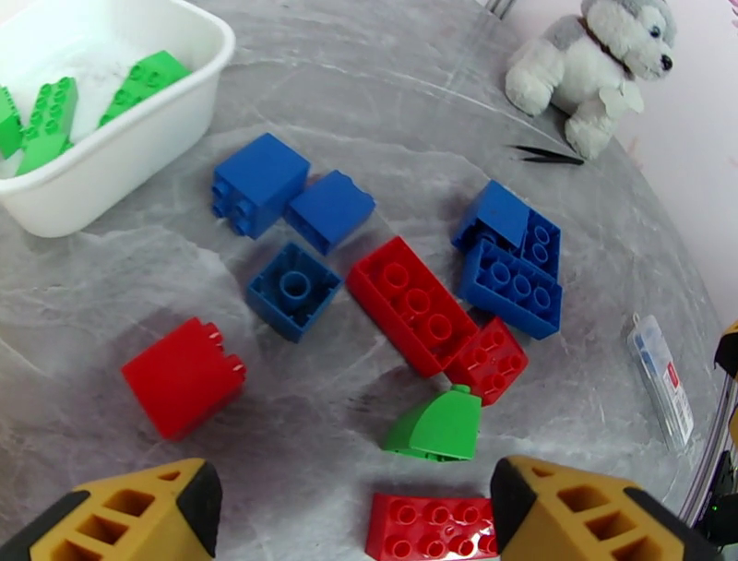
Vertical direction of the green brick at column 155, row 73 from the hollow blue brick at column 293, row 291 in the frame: up
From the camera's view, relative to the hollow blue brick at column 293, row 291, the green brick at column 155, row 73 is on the left.
